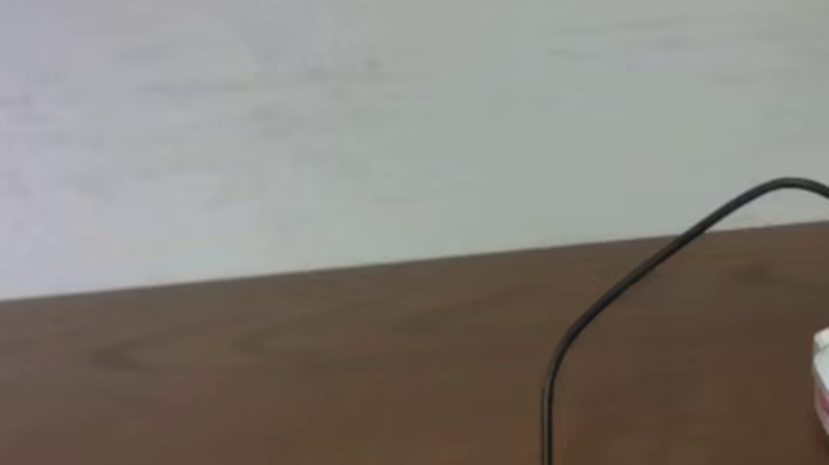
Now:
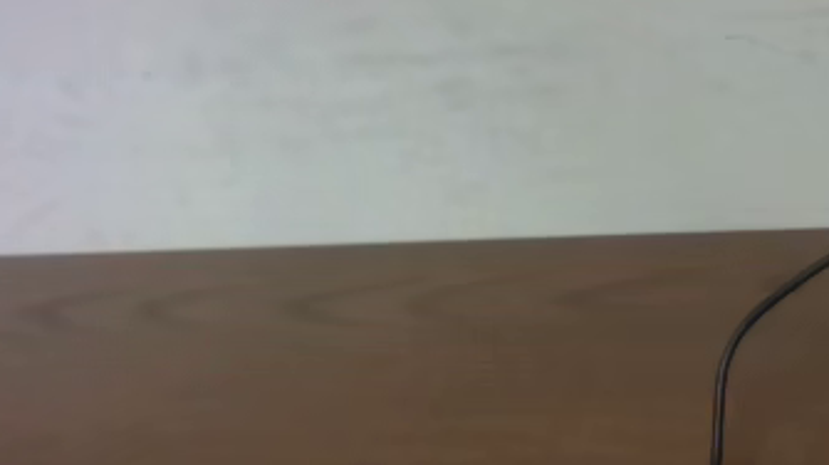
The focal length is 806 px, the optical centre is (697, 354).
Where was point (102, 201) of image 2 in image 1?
out of view
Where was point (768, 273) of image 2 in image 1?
[610, 284]
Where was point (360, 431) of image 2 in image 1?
out of view
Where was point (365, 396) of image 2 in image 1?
[182, 446]
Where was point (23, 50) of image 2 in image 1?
out of view
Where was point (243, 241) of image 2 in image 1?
[44, 288]
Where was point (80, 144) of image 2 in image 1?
out of view
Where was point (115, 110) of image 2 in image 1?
out of view
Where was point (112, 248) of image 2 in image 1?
out of view
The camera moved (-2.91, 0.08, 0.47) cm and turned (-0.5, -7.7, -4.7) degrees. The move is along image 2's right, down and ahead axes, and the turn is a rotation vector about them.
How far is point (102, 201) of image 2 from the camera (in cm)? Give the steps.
In image 1: out of view, so can't triangulate
Estimated depth ≈ 62.9 cm
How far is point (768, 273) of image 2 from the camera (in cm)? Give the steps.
In image 1: (610, 284)
Lens distortion: small
Corrected for the turn = (610, 284) rotated by (0.5, 7.7, 4.7) degrees = (725, 275)
Shift in x = 725 − 768 = -43 px
Pixels from centre = 725 − 697 = 28 px
Depth = (focal length × move right − pixels from centre × move ahead) ÷ shift = (806 × (-2.91) − 28 × 0.47) ÷ (-43) = (-2345.46 − 13.16) ÷ (-43) = -2358.62 ÷ (-43) = 54.9 cm
